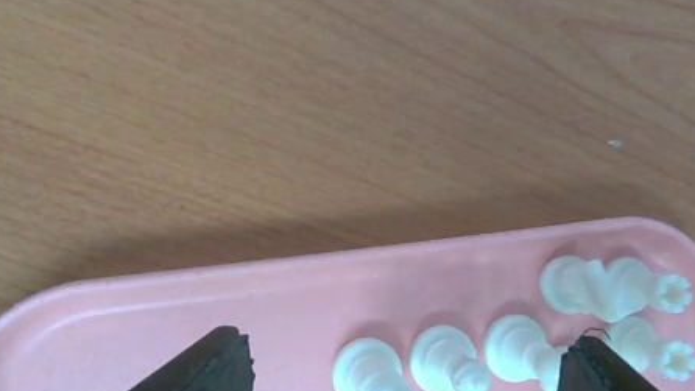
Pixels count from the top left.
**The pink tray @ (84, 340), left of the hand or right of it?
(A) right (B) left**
B

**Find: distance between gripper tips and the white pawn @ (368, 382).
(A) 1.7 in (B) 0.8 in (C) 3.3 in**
C

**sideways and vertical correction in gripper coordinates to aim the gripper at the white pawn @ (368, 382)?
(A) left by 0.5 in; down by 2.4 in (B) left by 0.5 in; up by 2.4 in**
A

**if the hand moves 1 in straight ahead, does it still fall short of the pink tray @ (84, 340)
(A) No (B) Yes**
B

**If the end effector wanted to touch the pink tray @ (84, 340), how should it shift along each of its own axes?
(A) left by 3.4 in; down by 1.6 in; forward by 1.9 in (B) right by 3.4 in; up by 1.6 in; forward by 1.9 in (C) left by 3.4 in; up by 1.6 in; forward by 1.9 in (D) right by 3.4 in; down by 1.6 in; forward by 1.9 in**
A

